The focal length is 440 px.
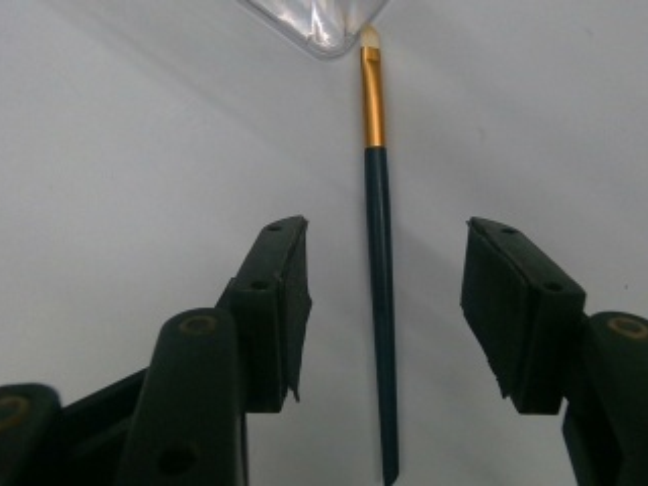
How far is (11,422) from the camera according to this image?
5.6 centimetres

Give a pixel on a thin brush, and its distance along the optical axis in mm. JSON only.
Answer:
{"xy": [381, 264], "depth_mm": 147}

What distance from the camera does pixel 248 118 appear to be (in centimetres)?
15.6

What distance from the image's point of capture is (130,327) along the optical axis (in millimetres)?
153

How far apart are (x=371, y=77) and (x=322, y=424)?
11.9 centimetres

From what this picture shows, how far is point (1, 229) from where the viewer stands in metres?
0.157

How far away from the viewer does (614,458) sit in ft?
0.167

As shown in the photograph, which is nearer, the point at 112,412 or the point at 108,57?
the point at 112,412

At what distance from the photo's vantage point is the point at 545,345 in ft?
0.238

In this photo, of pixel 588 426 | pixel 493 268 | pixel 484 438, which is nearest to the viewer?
pixel 588 426

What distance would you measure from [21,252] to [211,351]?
0.126 metres

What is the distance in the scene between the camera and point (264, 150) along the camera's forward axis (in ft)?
0.509

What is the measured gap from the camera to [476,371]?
14.7cm

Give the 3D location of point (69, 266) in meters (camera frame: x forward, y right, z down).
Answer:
(0.155, -0.086, 0.008)

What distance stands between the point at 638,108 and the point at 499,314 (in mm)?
120

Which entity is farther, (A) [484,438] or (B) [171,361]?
(A) [484,438]

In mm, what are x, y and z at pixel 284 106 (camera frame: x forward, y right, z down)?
(156, -14, -48)

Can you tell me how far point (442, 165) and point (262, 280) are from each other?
97 millimetres
